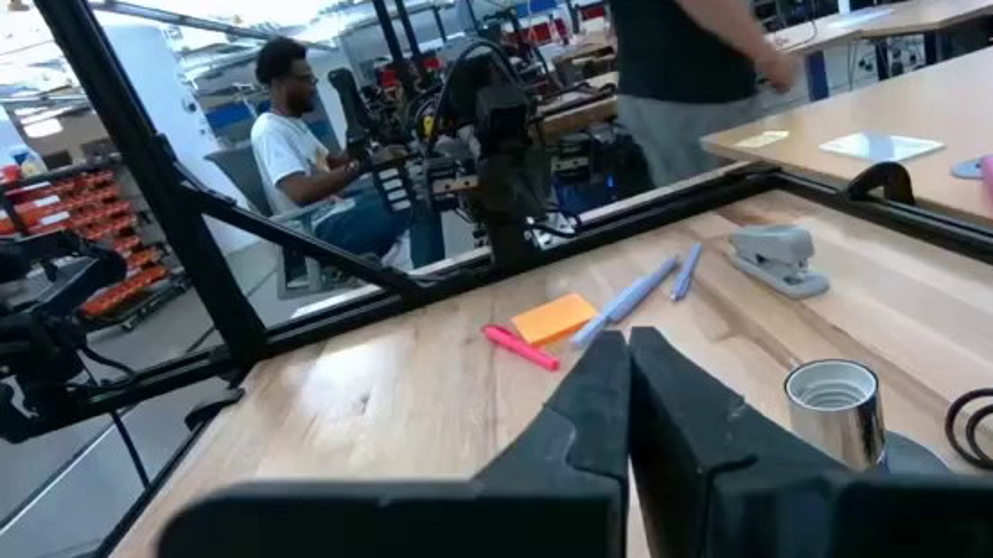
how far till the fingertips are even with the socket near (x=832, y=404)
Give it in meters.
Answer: Still 0.128m.
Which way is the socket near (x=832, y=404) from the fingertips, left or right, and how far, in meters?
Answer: 0.108m to the right or so.
